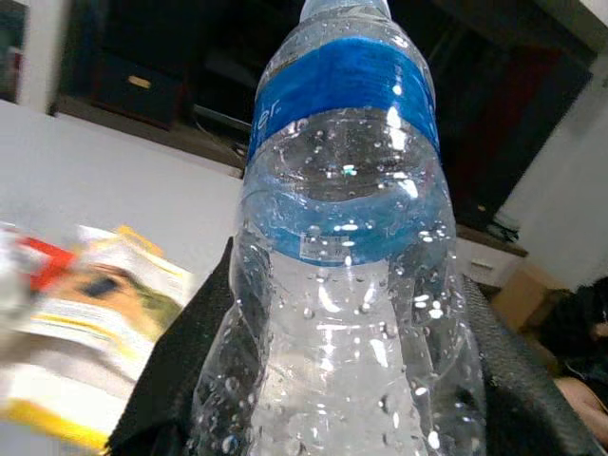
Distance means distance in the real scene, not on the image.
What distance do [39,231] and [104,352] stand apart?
0.734 ft

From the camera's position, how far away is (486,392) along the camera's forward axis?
6.1cm

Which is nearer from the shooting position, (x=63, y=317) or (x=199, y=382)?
(x=199, y=382)

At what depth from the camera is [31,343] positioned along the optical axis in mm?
190

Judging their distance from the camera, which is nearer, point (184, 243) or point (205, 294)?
point (205, 294)

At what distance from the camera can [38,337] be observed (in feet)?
0.635

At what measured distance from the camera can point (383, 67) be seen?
0.258 feet

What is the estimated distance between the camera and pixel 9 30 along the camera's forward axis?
97.0 centimetres

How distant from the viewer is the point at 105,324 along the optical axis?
22.3 cm

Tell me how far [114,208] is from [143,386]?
455 mm

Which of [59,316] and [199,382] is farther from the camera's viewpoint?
[59,316]

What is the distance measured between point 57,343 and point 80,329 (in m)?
0.014

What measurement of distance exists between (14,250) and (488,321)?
29.4 centimetres

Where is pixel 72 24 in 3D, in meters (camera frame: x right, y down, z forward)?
(-0.649, -0.553, 1.066)

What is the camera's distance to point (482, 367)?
63 millimetres

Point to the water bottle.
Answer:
(348, 247)

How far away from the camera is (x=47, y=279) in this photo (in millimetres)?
286

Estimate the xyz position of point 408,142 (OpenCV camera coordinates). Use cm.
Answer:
(2.0, -1.5, 7.3)
